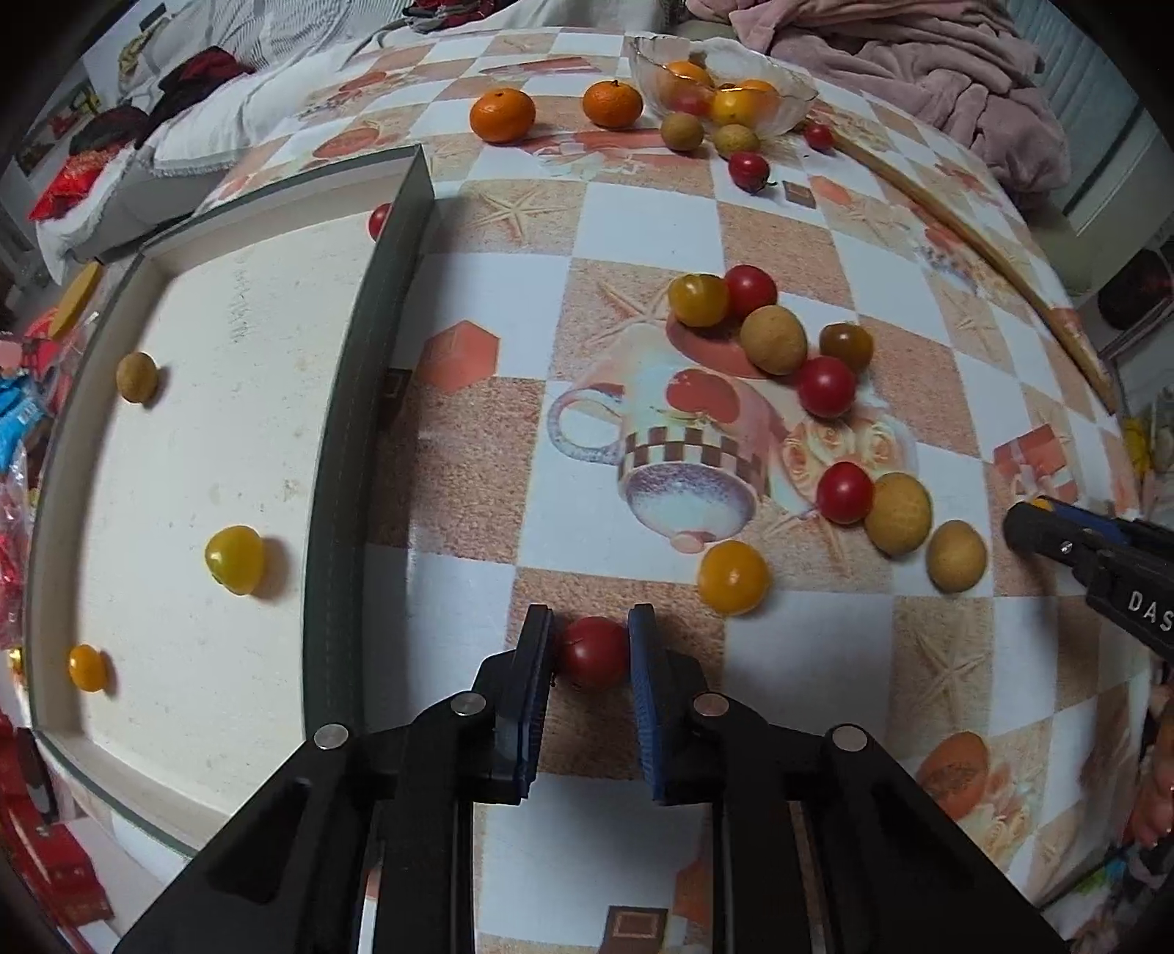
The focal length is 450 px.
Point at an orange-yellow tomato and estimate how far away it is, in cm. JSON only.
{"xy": [735, 574], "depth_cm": 11.8}
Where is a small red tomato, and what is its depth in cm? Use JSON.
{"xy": [845, 488], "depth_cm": 12.8}
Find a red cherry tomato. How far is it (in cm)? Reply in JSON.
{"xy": [752, 289], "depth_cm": 14.8}
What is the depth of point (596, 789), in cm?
11.5
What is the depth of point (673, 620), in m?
0.131
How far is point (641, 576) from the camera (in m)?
0.134
